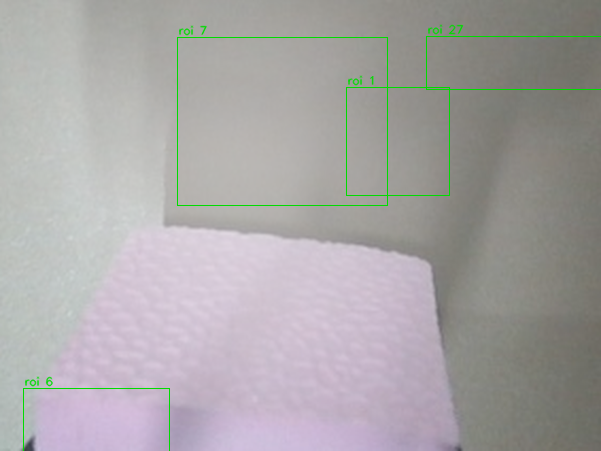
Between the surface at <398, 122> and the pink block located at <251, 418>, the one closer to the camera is the pink block located at <251, 418>.
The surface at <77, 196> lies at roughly 0.18 m from the camera.
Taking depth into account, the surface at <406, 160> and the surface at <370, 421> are 0.07 m apart.
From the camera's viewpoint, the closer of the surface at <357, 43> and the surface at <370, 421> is the surface at <370, 421>.
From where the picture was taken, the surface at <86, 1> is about 0.16 m away.
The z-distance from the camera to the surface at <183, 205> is 0.18 m.
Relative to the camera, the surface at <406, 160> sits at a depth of 0.18 m.
